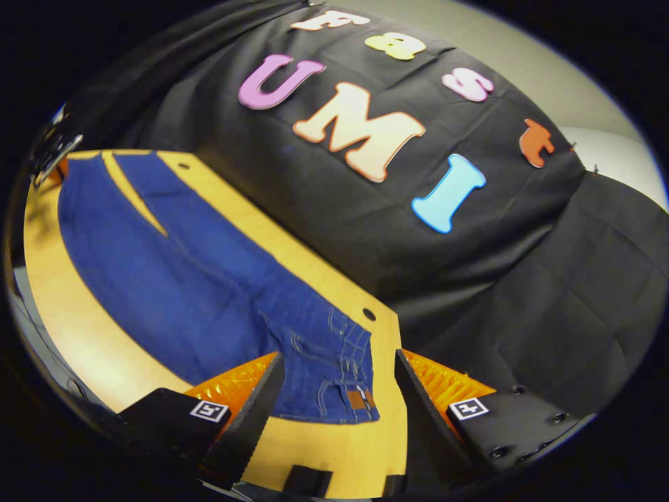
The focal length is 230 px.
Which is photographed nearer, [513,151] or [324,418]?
[324,418]

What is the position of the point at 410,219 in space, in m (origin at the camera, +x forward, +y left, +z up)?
(0.706, -0.252, 0.121)

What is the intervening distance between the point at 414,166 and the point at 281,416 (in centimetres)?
80.0

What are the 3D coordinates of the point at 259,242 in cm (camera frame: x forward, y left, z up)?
(64.8, 22.8, 2.8)

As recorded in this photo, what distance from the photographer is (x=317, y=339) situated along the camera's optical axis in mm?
431

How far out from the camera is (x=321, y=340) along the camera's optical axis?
17.15 inches

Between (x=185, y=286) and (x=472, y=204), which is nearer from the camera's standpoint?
(x=185, y=286)

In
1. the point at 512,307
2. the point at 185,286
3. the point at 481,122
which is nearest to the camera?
the point at 185,286

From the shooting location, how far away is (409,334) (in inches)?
35.94

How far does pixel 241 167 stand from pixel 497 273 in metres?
1.144

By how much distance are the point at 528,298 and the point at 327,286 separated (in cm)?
79.7

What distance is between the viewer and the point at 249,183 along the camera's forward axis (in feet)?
2.429

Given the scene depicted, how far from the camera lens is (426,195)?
67.8 cm

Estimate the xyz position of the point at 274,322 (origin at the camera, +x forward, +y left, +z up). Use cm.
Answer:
(39.5, 11.5, -15.4)

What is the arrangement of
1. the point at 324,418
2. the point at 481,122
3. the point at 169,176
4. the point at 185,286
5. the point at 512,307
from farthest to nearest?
the point at 512,307
the point at 481,122
the point at 169,176
the point at 185,286
the point at 324,418

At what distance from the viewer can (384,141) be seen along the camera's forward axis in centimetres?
63.4

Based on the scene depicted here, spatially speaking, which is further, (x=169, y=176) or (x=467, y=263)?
(x=467, y=263)

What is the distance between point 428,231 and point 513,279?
0.486 metres

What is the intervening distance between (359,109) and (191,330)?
806mm

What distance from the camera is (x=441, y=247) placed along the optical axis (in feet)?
2.385

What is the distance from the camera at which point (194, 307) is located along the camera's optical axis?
0.957 feet

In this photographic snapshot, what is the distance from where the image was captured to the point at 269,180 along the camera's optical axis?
720mm

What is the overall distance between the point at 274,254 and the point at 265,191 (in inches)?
10.89
